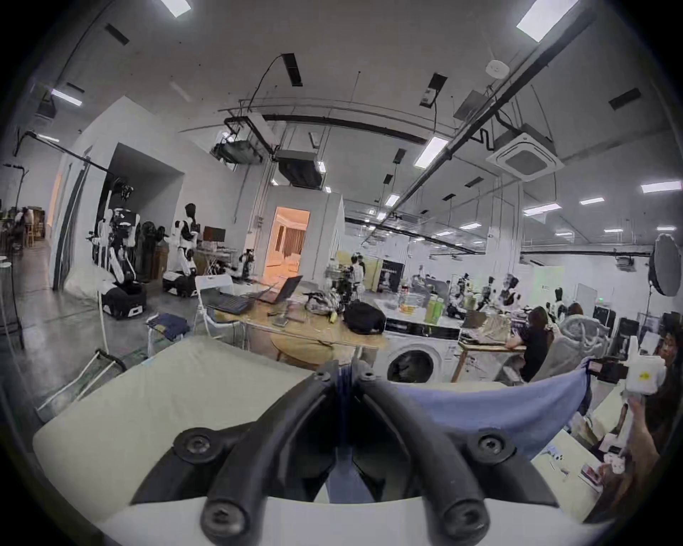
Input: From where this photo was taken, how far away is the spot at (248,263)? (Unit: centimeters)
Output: That's 335.7 centimeters.
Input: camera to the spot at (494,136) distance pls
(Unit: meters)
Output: 2.355 meters.
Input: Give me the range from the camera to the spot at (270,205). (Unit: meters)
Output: 5.859 meters or so.
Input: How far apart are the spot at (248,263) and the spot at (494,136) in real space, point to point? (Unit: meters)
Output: It comes to 5.025 meters.
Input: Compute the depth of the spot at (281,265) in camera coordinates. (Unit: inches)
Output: It's 252.6 inches away.
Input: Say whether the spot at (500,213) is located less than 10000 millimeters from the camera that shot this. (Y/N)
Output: Y.
